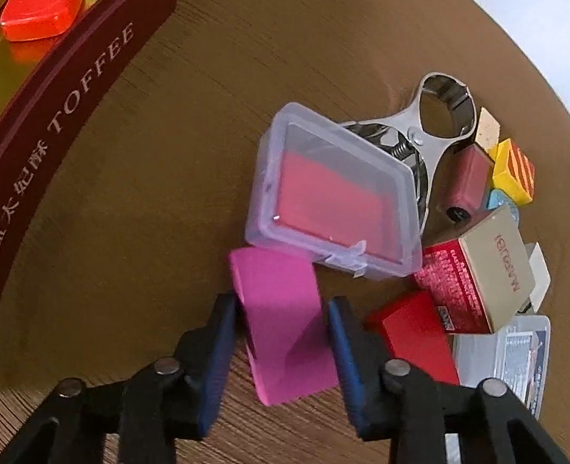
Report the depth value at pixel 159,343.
It's roughly 12.7 cm from the lens.
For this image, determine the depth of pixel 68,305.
About 11.6 cm from the camera.
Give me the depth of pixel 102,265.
Somewhere near 12.3 cm.
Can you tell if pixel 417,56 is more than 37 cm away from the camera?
nope
